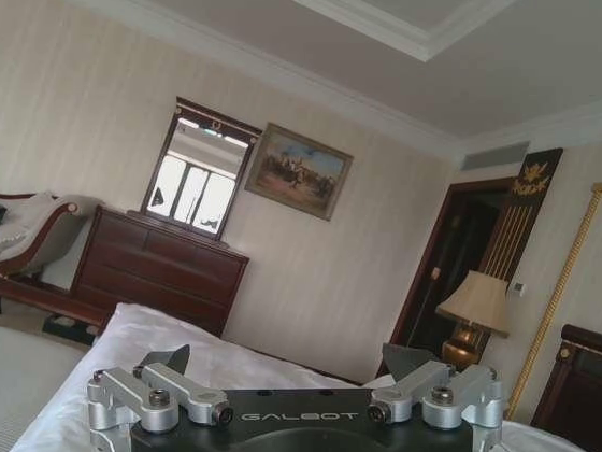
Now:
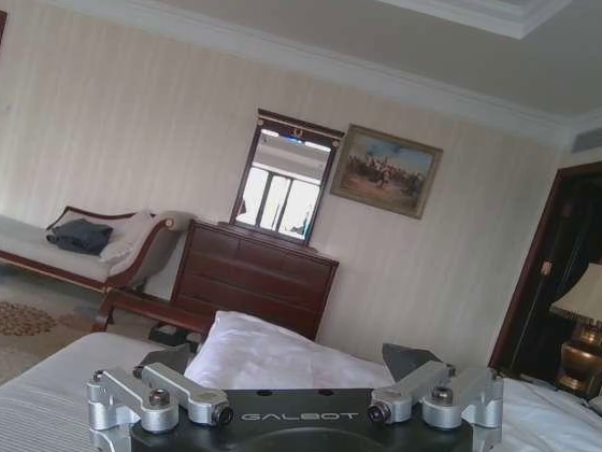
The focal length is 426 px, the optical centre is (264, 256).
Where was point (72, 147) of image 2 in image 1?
out of view
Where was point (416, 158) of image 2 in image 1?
[328, 162]
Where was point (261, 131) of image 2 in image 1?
[179, 120]
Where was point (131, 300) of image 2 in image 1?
[19, 289]
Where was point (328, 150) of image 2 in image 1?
[245, 146]
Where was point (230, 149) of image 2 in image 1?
[145, 135]
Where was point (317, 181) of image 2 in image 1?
[233, 176]
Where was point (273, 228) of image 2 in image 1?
[187, 221]
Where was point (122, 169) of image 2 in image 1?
[21, 145]
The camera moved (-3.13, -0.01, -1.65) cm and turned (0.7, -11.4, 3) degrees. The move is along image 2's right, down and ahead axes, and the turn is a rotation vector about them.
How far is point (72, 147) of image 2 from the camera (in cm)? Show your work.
In image 1: out of view, so can't triangulate
Estimated depth ≈ 363.8 cm
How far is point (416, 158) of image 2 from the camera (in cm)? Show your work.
In image 1: (328, 162)
Lens distortion: small
Without the rotation = (328, 162) rotated by (-0.7, 11.4, -3) degrees = (413, 157)
Parallax in x = 413 - 416 = -3 px, too small to triangulate
Estimated depth ≈ 352.6 cm
